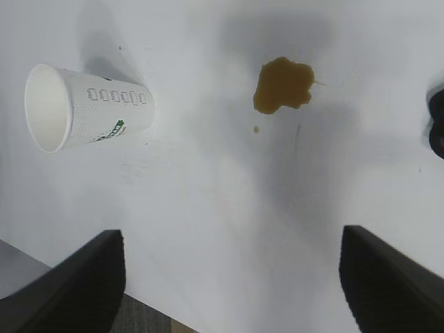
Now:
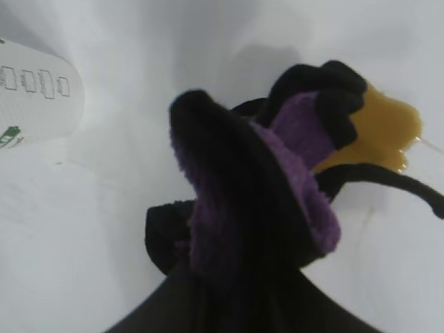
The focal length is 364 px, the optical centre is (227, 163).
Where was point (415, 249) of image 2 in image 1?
[330, 144]
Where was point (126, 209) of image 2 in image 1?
[183, 161]
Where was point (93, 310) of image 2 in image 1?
[175, 227]
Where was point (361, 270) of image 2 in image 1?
[306, 163]
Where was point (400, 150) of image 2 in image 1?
[310, 90]
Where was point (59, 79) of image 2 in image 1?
[139, 95]
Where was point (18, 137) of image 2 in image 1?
[123, 126]
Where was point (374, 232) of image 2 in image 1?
[308, 140]
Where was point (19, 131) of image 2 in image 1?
[123, 123]
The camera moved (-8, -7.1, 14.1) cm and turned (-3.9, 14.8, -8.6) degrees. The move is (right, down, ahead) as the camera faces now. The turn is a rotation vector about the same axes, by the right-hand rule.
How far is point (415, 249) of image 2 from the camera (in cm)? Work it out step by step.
In image 1: (330, 144)
Lens distortion: small
Corrected for the turn = (330, 144) rotated by (3.9, -14.8, 8.6) degrees = (237, 128)
Disparity in x = 237 − 415 = -178 px
Pixels from centre = 237 − 227 = 10 px
Depth = (focal length × move right − pixels from centre × move ahead) / disparity = (364 × (-8) − 10 × 14.1) / (-178) = (-2912 − 141) / (-178) = -3053 / (-178) = 17.2 cm
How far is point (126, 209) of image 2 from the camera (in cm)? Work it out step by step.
In image 1: (183, 161)
Lens distortion: small
Corrected for the turn = (183, 161) rotated by (3.9, -14.8, 8.6) degrees = (85, 121)
Disparity in y = 121 − 209 = -88 px
Pixels from centre = 121 − 163 = -42 px
Depth = (focal length × move down − pixels from centre × move ahead) / disparity = (364 × (-7.1) − (-42) × 14.1) / (-88) = (-2584.4 − (-592.2)) / (-88) = -1992.2 / (-88) = 22.6 cm
